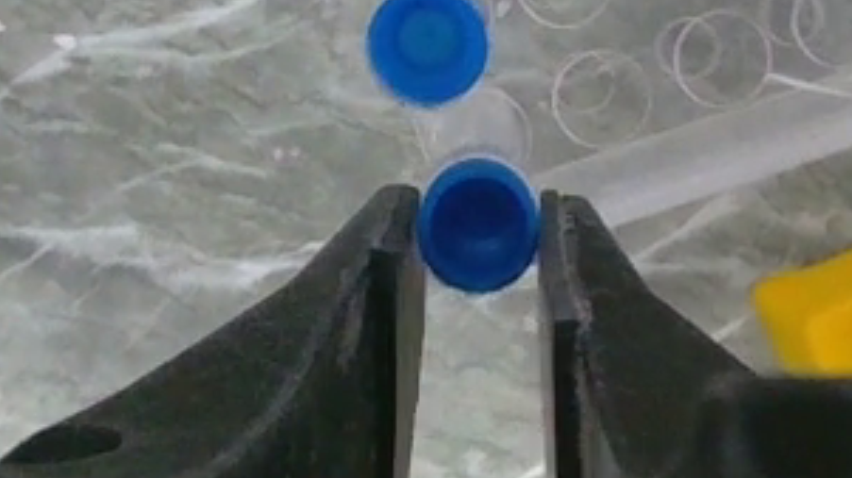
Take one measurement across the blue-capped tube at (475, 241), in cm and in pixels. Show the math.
Physical size ≈ 1.5 cm
Edge pixels: (463, 292), (496, 161)
Size in the image = √((496 - 463)² + (292 - 161)²) = 135 px
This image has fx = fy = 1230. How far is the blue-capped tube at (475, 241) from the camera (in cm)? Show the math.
Depth = focal length × physical size / size in the image = 1230 × 1.5 / 135 = 13.7 cm
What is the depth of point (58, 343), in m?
0.210
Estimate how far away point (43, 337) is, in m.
0.210
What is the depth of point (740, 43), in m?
0.220
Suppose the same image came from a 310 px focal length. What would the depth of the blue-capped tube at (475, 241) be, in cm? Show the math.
Depth = focal length × physical size / size in the image = 310 × 1.5 / 135 = 3.4 cm
